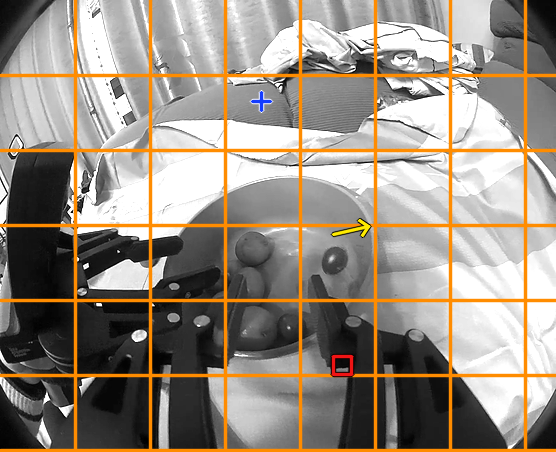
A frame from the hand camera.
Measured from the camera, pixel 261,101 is 0.48 meters away.
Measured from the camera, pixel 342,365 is 0.06 meters away.
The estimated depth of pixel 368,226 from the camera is 0.17 meters.
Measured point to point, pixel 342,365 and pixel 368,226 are 0.13 meters apart.
